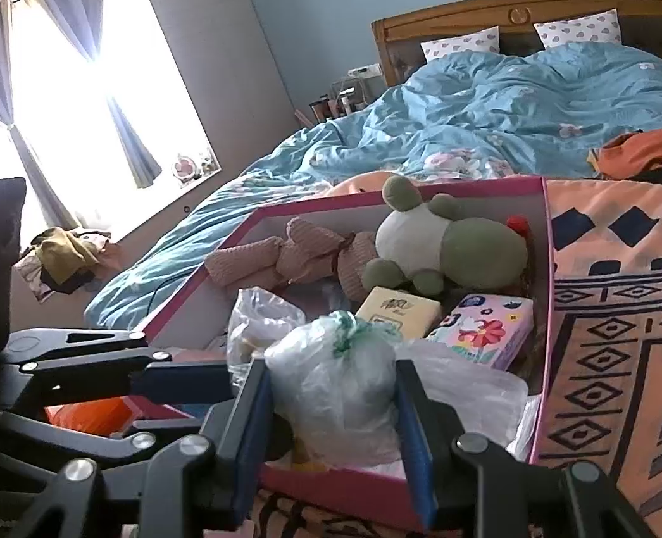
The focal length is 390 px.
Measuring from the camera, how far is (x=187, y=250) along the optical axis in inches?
39.92

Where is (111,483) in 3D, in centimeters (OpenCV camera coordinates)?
(-4.8, 4.7, 6.5)

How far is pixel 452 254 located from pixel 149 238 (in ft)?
7.534

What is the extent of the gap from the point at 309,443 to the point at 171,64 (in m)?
2.642

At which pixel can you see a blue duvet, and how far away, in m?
[522,109], 0.983 m

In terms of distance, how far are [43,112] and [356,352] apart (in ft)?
8.539

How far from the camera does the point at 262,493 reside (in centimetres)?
24.2

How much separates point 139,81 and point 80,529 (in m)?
2.720

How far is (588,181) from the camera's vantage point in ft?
1.377

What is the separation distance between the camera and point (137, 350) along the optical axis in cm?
15.6

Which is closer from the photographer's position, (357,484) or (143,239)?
(357,484)

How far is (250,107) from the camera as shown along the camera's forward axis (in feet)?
8.491

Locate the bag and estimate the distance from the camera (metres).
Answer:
(340, 382), 0.108 metres

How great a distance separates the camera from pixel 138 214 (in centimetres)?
228.6

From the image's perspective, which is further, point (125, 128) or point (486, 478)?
point (125, 128)

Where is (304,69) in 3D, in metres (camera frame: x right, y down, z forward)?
(-0.196, -1.462, 2.585)

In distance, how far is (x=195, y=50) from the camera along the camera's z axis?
7.174ft

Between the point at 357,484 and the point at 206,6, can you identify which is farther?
the point at 206,6

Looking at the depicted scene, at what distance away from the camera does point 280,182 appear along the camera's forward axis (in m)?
1.266
